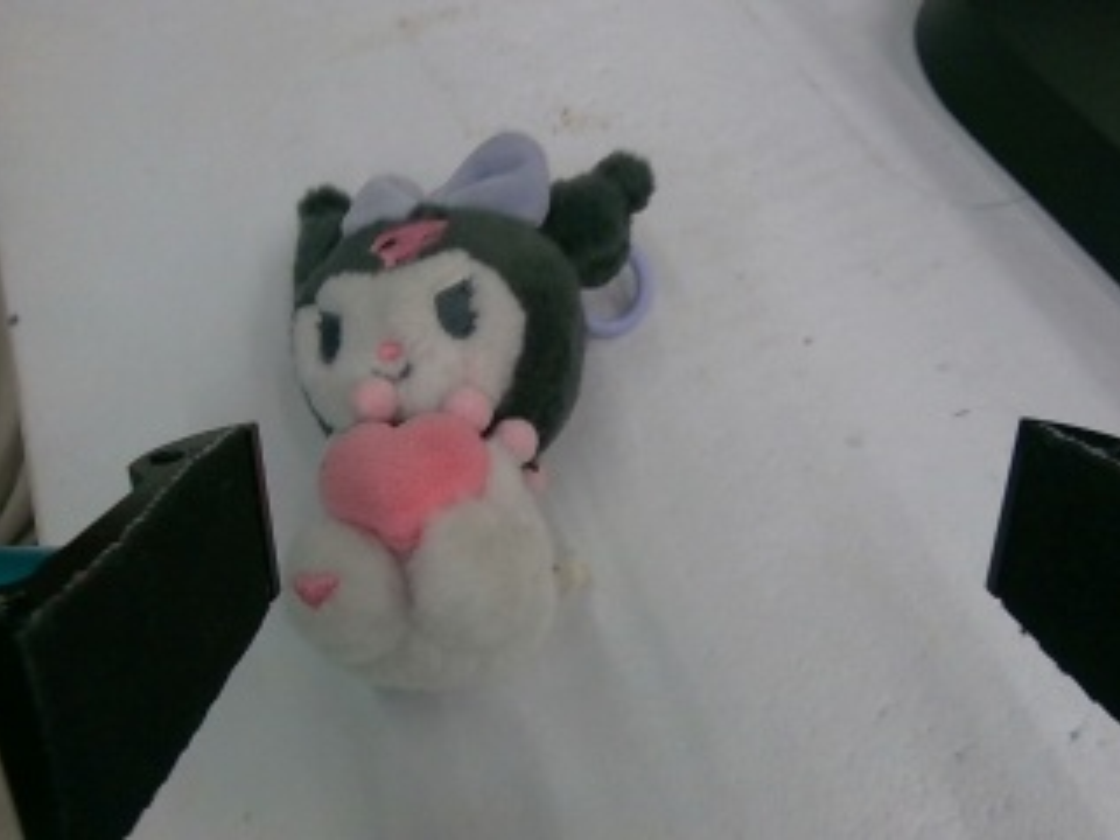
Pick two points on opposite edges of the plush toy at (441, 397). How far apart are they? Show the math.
True size ≈ 11.9 cm
Endpoints: (390, 682), (487, 141)
Size in the image = √((487 − 390)² + (682 − 141)²) = 550 px
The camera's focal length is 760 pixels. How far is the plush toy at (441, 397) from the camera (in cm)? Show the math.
Distance from the camera = focal length × true size / size in the image = 760 × 11.9 / 550 = 16.4 cm
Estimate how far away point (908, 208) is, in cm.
24.0
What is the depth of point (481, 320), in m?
0.15
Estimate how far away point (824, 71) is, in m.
0.27
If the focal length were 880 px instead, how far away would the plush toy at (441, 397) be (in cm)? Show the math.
Distance from the camera = focal length × true size / size in the image = 880 × 11.9 / 550 = 19.0 cm
